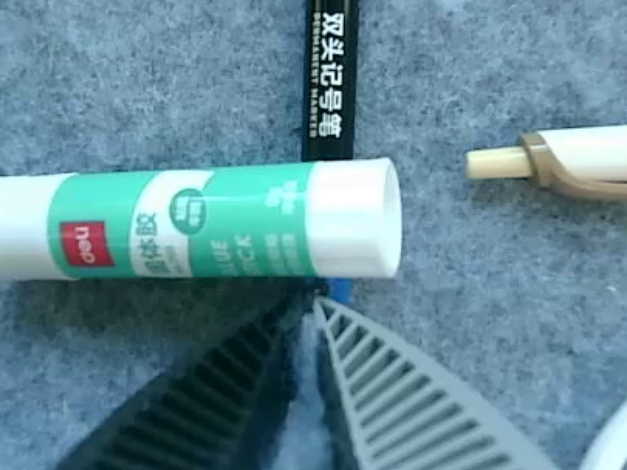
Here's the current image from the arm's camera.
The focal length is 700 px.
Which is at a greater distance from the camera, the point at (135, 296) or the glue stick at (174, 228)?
The point at (135, 296), by depth.
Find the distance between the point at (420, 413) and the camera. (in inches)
Estimated at 3.8 inches.
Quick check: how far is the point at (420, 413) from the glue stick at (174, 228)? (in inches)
Around 2.0 inches, point to point.
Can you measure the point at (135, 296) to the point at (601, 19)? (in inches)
Best guess: 4.3 inches.
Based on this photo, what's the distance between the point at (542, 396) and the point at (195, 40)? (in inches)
Around 3.9 inches, point to point.
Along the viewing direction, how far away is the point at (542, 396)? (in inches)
Around 5.3 inches.
